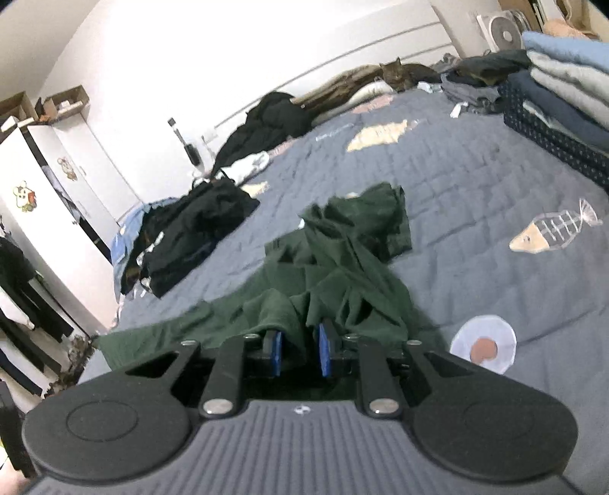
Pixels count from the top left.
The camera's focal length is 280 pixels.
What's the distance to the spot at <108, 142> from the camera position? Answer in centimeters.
Roughly 199.5 centimeters.

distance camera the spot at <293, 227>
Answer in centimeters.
It's about 57.4 centimeters away.

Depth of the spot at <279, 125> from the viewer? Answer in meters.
I'd say 1.393 meters.

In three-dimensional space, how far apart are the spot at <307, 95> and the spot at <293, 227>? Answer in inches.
Approximately 44.3 inches.

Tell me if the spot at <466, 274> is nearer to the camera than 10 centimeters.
No

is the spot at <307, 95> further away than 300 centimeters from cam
No

